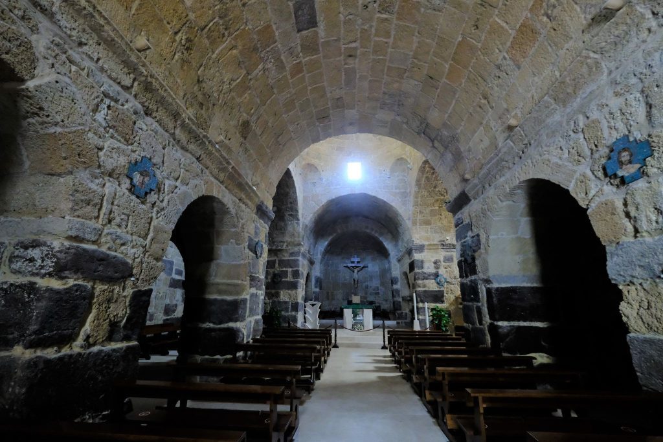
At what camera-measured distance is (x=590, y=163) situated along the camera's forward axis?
2.22m

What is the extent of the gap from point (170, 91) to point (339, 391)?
146 inches

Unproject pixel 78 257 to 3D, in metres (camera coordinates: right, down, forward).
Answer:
(-1.40, 0.20, 1.64)

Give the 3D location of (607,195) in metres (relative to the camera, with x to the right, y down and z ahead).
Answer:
(1.91, -0.17, 2.06)

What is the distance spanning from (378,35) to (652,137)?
2572 millimetres

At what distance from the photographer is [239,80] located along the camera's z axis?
3.17m

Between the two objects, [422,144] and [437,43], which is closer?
[437,43]

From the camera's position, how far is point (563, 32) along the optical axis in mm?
2277

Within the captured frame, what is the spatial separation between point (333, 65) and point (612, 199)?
307 centimetres

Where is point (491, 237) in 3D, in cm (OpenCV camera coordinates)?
(198, 20, 368)

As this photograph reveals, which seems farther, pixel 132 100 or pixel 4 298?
pixel 132 100

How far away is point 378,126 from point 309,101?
139 centimetres

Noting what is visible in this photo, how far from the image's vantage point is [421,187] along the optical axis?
29.7 feet

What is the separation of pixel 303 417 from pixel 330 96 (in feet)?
13.0

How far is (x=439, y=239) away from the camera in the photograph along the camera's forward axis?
9.20 m

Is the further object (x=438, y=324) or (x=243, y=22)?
(x=438, y=324)

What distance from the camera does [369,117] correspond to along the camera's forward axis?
4844 millimetres

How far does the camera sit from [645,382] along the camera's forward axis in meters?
1.81

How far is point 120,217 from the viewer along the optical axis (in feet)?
6.44

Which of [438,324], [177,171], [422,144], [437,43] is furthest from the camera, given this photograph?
[438,324]

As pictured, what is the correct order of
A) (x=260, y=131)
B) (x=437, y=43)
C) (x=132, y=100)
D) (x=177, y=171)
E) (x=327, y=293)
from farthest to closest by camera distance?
(x=327, y=293)
(x=260, y=131)
(x=437, y=43)
(x=177, y=171)
(x=132, y=100)

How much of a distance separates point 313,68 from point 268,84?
60 centimetres

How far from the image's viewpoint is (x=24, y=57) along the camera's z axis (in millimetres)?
1434
